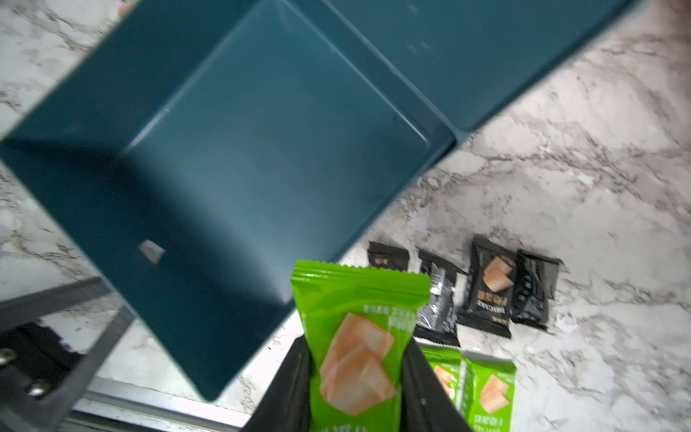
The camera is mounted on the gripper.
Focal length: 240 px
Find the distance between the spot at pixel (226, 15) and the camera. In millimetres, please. 179 mm
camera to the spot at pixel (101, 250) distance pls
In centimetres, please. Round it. 14 cm
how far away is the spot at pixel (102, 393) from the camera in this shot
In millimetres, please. 235 mm
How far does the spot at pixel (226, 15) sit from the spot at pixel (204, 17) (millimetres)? 17 mm
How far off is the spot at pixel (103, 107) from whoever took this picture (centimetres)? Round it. 16 cm
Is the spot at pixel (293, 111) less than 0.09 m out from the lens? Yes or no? No
